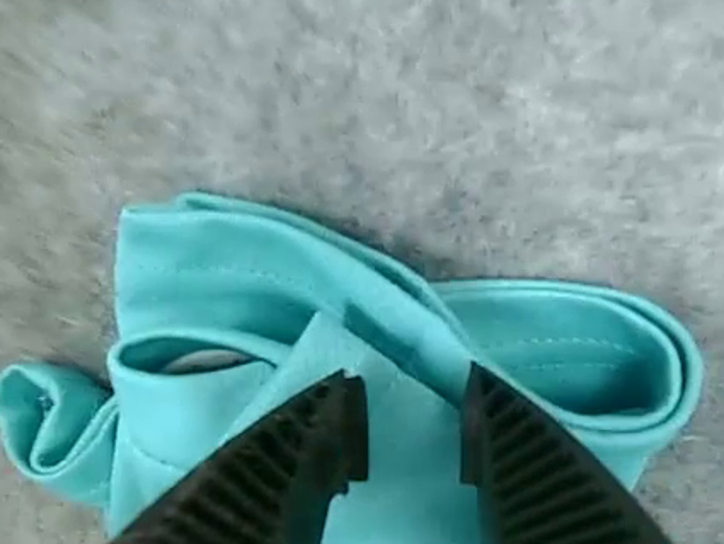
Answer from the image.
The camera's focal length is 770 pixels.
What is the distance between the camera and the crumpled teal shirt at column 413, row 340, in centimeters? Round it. approximately 13 centimeters
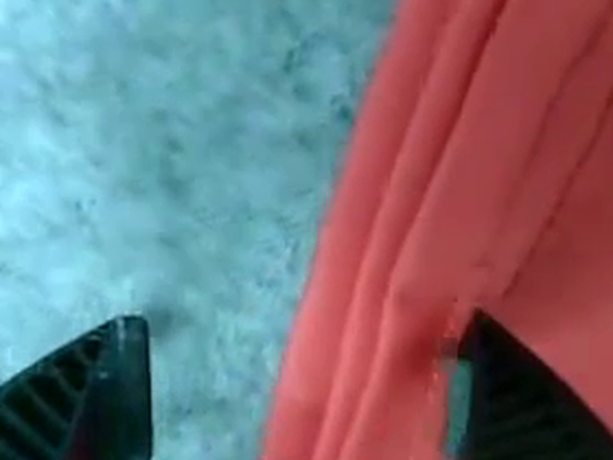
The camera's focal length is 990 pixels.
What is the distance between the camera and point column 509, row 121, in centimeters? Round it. approximately 12 centimeters
